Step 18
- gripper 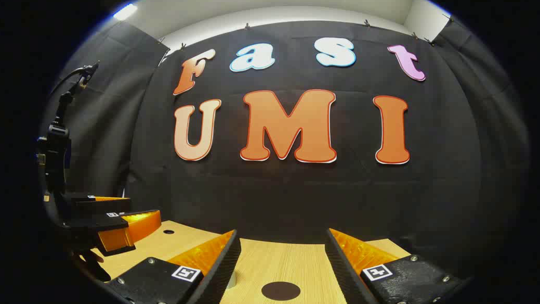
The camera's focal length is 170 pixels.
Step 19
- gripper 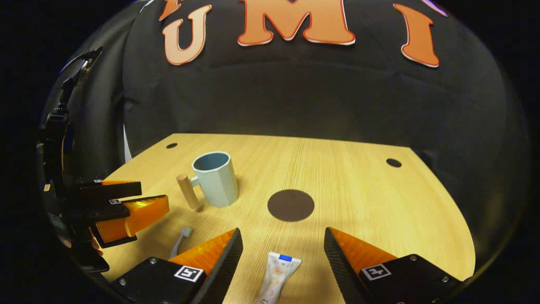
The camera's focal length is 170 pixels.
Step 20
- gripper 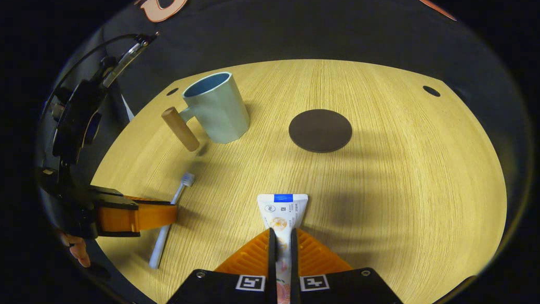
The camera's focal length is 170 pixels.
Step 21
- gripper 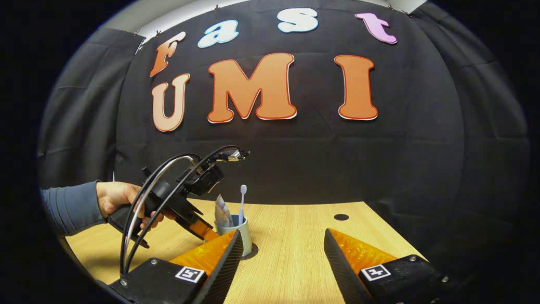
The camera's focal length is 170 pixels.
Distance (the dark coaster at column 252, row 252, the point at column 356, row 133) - 61 centimeters
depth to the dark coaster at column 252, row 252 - 37 centimeters
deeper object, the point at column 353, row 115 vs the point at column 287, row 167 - The point at column 287, row 167
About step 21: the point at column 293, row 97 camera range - 61 centimeters
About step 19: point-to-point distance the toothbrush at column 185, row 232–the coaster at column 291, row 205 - 23 centimeters
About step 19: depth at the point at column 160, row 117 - 74 centimeters
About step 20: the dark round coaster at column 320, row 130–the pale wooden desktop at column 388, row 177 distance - 14 centimeters
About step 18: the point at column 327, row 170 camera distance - 60 centimeters
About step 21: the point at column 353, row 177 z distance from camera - 64 centimeters
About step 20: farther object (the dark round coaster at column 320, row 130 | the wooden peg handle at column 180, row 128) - The dark round coaster
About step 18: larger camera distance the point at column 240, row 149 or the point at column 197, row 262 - The point at column 240, row 149
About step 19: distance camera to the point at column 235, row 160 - 53 centimeters
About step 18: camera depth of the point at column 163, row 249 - 46 centimeters
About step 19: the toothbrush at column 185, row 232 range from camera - 26 centimeters
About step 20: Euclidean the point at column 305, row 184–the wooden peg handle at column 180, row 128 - 21 centimeters
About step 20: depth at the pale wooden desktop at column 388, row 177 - 19 centimeters
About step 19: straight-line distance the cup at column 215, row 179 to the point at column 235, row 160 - 23 centimeters
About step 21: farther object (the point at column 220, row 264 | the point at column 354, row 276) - The point at column 220, row 264
